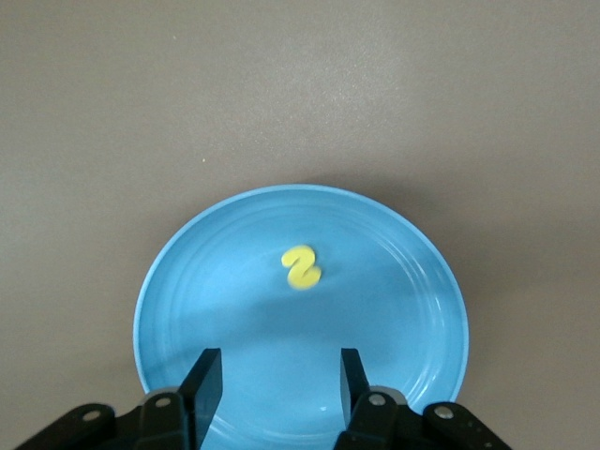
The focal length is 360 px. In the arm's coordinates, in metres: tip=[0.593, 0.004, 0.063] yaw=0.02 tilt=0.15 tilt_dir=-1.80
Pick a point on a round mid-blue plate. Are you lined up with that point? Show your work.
Round mid-blue plate: at (386, 299)
Where the gripper would land: (289, 305)
Gap right in the picture ≈ 0.059 m
Gap up in the picture ≈ 0.004 m
Picture right, in the arm's axes = (cos(yaw), sin(yaw)) = (cos(0.02), sin(0.02)) = (1.000, 0.020)
Picture up, in the arm's axes = (-sin(yaw), cos(yaw)) = (-0.020, 1.000)
Move = gap right * picture right + gap up * picture up = 0.059 * (1.000, 0.020) + 0.004 * (-0.020, 1.000) = (0.059, 0.005) m
Target = tip + move = (0.593, 0.004) + (0.059, 0.005) = (0.652, 0.009) m
Length of the move = sqrt(0.059^2 + 0.005^2) = 0.059 m
Lined up (within 0.02 m)? 0.059 >= 0.02, so no
